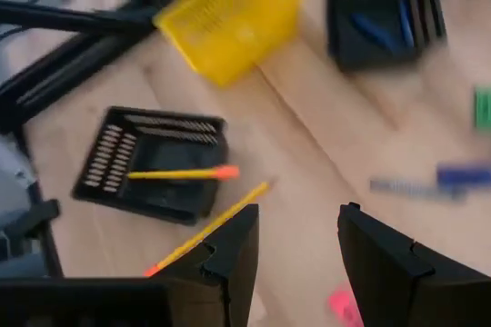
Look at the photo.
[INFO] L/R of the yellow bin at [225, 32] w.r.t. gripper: left
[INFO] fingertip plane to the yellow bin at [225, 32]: 0.348 metres
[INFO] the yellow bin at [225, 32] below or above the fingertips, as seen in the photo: above
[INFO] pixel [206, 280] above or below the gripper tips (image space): below
